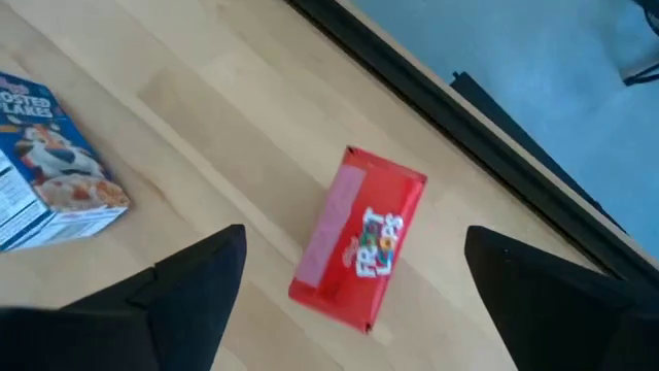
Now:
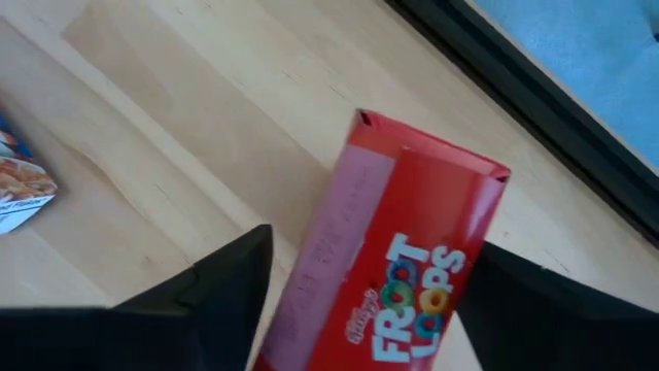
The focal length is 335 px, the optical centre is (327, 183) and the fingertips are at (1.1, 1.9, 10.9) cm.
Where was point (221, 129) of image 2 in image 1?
[248, 159]
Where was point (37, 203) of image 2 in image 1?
[117, 212]
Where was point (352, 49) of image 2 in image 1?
[346, 105]
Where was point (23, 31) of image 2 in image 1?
[111, 93]
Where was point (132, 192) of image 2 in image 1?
[181, 205]
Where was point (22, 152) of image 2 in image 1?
[107, 176]
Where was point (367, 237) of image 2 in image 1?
[352, 210]
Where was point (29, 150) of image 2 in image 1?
[111, 175]
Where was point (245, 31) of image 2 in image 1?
[269, 92]
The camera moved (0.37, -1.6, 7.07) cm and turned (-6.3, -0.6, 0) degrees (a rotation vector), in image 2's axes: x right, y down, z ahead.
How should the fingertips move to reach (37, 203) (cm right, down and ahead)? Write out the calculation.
In image 1: (117, 212)
Lens distortion: small
Without the rotation = (117, 212) rotated by (6.3, 0.6, 0) degrees = (123, 175)
Disparity in x = 123 − 37 = 86 px
Pixels from centre = 123 − 327 = -204 px
Depth = (focal length × move right − pixels from centre × move ahead) / disparity = (335 × 0.37 − (-204) × 7.07) / 86 = (123.95 − (-1442.28)) / 86 = 1566.23 / 86 = 18.2 cm
Right of the camera = (x − centre x) × depth / focal length = (37 − 327) × 18.2 / 335 = -15.8 cm
Down from the camera = (y − centre y) × depth / focal length = (203 − 183) × 18.2 / 335 = 1.1 cm
Offset = (right, down, depth) − fingertips = (-15.8, 1.1, 18.2) − (1.1, 1.9, 10.9) = (-16.9, -0.8, 7.3) cm
If I closed now, would that point be between the fingertips? no
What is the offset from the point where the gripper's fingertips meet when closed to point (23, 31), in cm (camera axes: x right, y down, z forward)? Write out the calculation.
In image 1: (111, 93)
Lens distortion: small
Without the rotation = (111, 93) rotated by (6.3, 0.6, 0) degrees = (108, 53)
Disparity in x = 108 − 23 = 85 px
Pixels from centre = 108 − 327 = -219 px
Depth = (focal length × move right − pixels from centre × move ahead) / disparity = (335 × 0.37 − (-219) × 7.07) / 85 = (123.95 − (-1548.33)) / 85 = 1672.28 / 85 = 19.7 cm
Right of the camera ≈ -18.0 cm
Down from the camera ≈ -9.0 cm
Offset = (right, down, depth) − fingertips = (-18.0, -9.0, 19.7) − (1.1, 1.9, 10.9) = (-19.1, -10.9, 8.8) cm
If I closed now, would that point be between the fingertips? no
